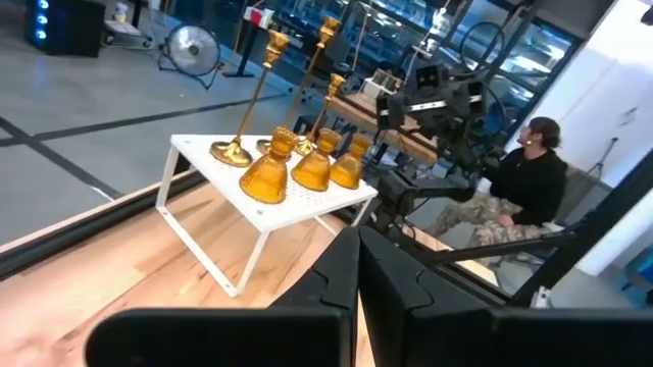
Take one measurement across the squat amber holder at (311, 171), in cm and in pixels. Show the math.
True size ≈ 10.4 cm
Opposite edges: (306, 186), (333, 131)
Apparent size = sqrt((333 - 306)^2 + (186 - 131)^2) = 61 px
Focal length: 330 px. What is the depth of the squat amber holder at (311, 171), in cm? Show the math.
Distance from the camera = focal length * true size / apparent size = 330 * 10.4 / 61 = 56.3 cm
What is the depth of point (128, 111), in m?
2.536
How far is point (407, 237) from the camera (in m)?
0.838
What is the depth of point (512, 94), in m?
3.699
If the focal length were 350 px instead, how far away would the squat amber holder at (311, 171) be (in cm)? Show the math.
Distance from the camera = focal length * true size / apparent size = 350 * 10.4 / 61 = 59.7 cm
